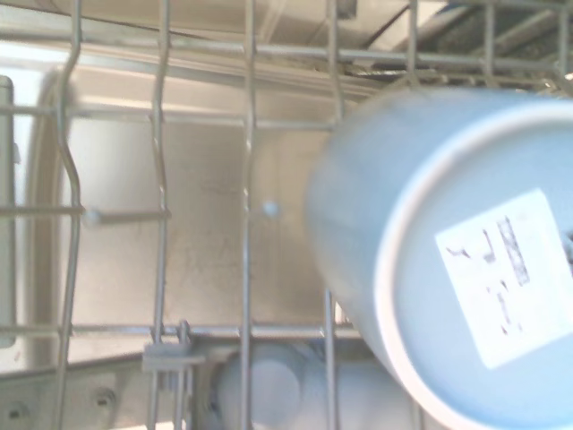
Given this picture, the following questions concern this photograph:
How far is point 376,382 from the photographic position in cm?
20.6

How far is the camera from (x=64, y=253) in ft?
1.524

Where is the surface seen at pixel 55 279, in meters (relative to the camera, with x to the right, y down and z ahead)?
(-0.201, 0.051, 0.456)

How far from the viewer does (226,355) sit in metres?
0.203

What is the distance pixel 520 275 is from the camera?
4.67 inches

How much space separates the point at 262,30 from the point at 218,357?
455mm

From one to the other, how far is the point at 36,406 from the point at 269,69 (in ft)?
1.107

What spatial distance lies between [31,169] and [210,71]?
163 millimetres

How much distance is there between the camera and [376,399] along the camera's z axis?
0.203 meters

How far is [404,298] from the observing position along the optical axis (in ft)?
0.375

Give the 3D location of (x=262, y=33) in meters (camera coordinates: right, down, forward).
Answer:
(-0.034, -0.202, 0.589)

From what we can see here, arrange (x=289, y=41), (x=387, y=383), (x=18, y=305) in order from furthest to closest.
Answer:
1. (x=289, y=41)
2. (x=18, y=305)
3. (x=387, y=383)

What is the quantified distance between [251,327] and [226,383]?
0.075ft

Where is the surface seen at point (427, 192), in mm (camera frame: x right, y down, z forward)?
(28, -5, 112)

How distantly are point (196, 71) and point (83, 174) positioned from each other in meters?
0.131

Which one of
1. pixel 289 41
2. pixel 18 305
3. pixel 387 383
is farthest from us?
pixel 289 41

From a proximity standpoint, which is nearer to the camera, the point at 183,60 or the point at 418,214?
the point at 418,214

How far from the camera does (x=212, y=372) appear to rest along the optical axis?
206 millimetres

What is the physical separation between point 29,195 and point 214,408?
0.297 m

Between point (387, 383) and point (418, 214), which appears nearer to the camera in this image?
point (418, 214)

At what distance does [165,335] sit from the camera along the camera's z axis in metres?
0.206

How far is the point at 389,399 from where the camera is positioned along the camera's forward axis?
0.204 m

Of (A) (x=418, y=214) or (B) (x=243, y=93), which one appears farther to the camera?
(B) (x=243, y=93)
